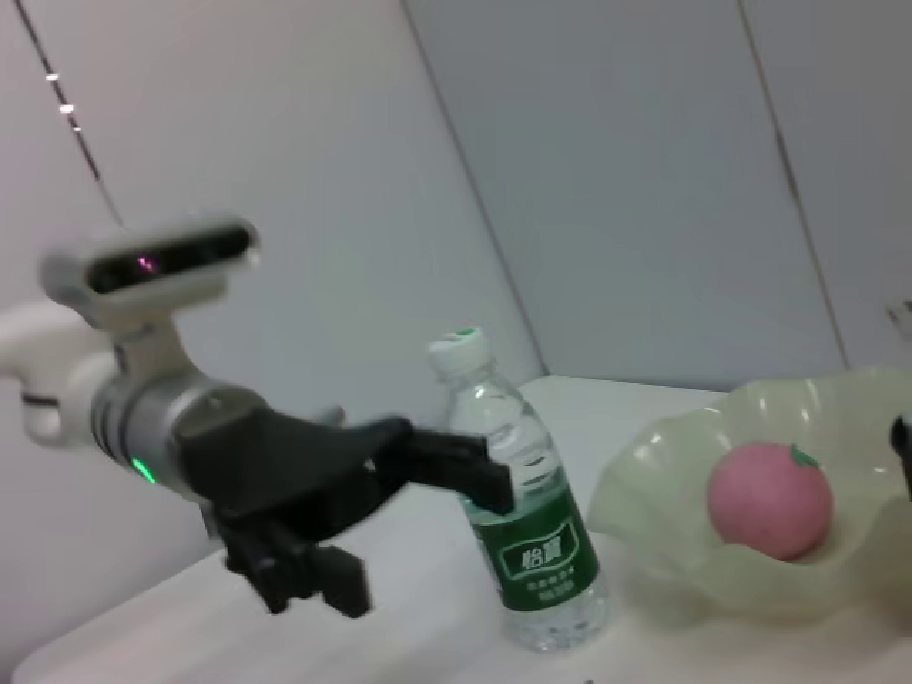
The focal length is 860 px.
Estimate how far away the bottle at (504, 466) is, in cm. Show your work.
Real size ≈ 17.6 cm
Edge pixels: (455, 333), (571, 644)
Apparent size = √((571 − 455)² + (644 − 333)²) = 332 px
Distance from the camera = focal length × real size / apparent size = 860 × 17.6 / 332 = 45.6 cm
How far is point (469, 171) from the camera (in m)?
0.927
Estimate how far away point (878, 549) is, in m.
0.374
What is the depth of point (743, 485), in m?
0.455
